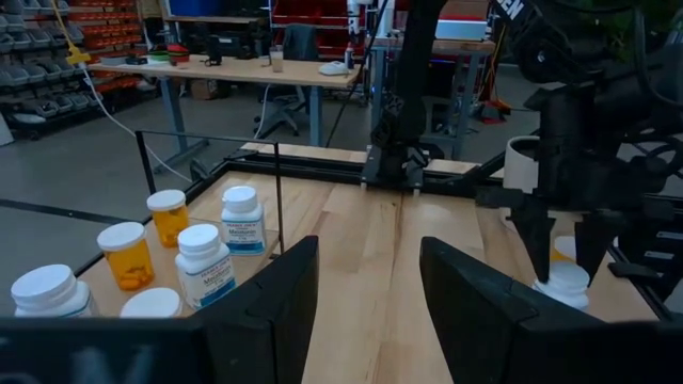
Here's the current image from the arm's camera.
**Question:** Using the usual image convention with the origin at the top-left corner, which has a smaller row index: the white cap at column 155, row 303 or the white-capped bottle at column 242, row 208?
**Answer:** the white-capped bottle

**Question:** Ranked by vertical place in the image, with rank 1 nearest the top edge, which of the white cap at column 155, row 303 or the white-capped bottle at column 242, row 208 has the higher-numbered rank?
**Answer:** the white cap

